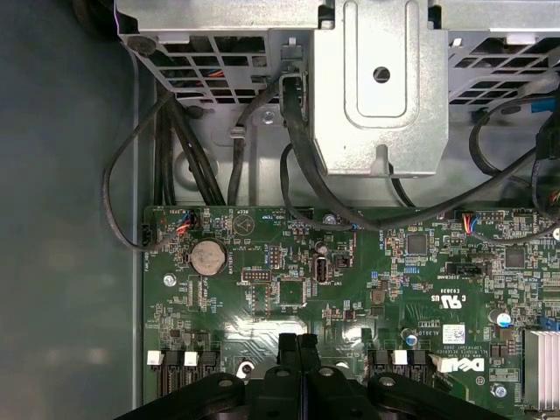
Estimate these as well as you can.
Could you estimate how far the metal drive cage at (x=376, y=87) is from the camera? Roughly is fine. 5in
Camera-to-pixel (x=16, y=25) range? Roughly is fine. 4in
What's the range from the camera to pixel (x=426, y=169)? Roughly is fine. 5in
Estimate the distance from the camera to pixel (x=322, y=272). Roughly is fine. 8in
closer to camera: pixel (x=318, y=67) or pixel (x=541, y=234)? Pixel (x=318, y=67)
Range to pixel (x=499, y=141)? Roughly is fine. 9in
